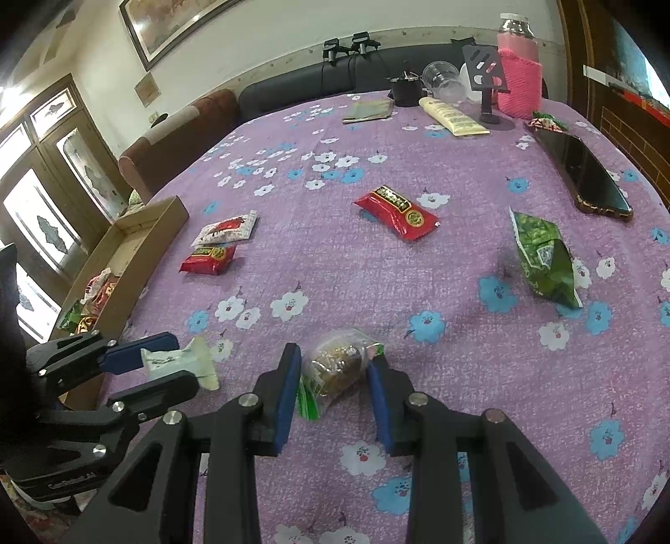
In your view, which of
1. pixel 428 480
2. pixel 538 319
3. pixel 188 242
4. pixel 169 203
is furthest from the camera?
pixel 169 203

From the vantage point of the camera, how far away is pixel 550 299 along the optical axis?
0.363ft

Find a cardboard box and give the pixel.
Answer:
(138, 247)

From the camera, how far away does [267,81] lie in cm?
121.7

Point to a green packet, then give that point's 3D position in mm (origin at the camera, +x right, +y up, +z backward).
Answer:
(545, 260), at (104, 12, -94)

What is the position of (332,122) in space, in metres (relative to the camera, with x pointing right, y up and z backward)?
(-0.002, 0.286, -0.394)

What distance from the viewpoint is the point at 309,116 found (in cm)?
47.5

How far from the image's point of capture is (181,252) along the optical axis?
0.258 m

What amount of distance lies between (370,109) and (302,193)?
274mm

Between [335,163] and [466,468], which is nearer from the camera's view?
[466,468]

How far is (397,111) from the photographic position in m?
0.358

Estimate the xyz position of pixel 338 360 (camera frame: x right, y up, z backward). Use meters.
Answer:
(0.002, -0.034, -0.109)

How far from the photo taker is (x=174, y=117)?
3.537ft

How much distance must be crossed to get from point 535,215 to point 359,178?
0.167 metres

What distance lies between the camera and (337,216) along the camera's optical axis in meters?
0.210

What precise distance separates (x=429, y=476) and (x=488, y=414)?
3.3 cm

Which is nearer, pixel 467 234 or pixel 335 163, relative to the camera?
pixel 467 234

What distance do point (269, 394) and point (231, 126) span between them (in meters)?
1.915

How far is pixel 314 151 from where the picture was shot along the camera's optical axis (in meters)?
0.310
